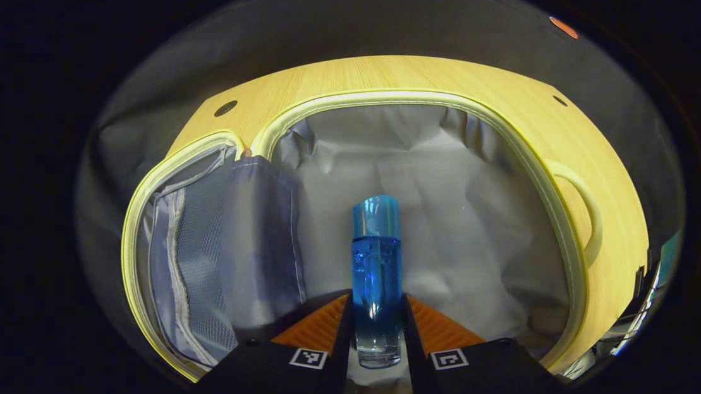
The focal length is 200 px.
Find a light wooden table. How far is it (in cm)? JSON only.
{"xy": [378, 73], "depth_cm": 30.8}
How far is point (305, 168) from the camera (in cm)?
19.0
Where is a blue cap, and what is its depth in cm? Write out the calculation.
Position in the image: (377, 218)
Endpoints: (353, 217), (398, 217)
Apparent size = 398 - 353 = 45 px
Physical size ≈ 3.3 cm
Distance from the camera = focal length · physical size / apparent size = 200 · 3.3 / 45 = 14.7 cm
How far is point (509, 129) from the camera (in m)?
0.143
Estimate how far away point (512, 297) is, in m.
0.140
